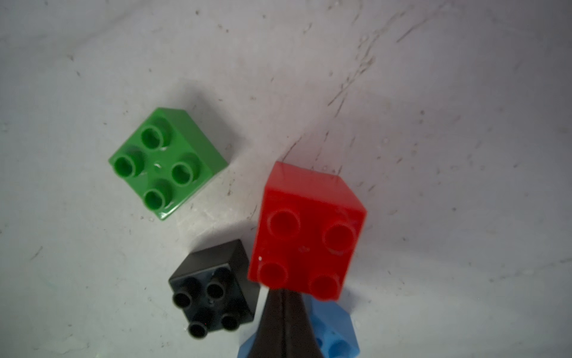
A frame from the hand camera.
I'm trying to figure out how much farther back the surface at <460, 295> is than the surface at <196, 30>. Any idea? (Unit: inches)
Answer: 0.8 in
Need depth of the surface at <203, 314> from the camera.
A: 3.9 in
B: 7.1 in
C: 2.1 in
Answer: A: 3.9 in
how far the surface at <196, 30> from the surface at <460, 295>
A: 7.1 in
B: 19.9 in
C: 14.1 in
D: 10.0 in
Answer: A: 7.1 in
From where this photo was taken, how far away is the surface at <228, 224>?
A: 4.2 in
B: 2.0 in
Answer: A: 4.2 in
From where the camera is, is the surface at <409, 27> the more distant one compared to the surface at <340, 315>?
A: No
B: Yes
Answer: A: No
Depth reading at the surface at <484, 178>?
A: 5.5 in
B: 8.1 in
C: 3.7 in
Answer: C: 3.7 in
Tell me the distance between the surface at <484, 178> and the surface at <228, 224>.
A: 2.7 in
B: 9.2 in
C: 1.5 in
D: 5.0 in
Answer: D: 5.0 in
how far is the surface at <409, 27> from the surface at <340, 315> in real life
A: 5.1 in
B: 2.8 in
Answer: A: 5.1 in
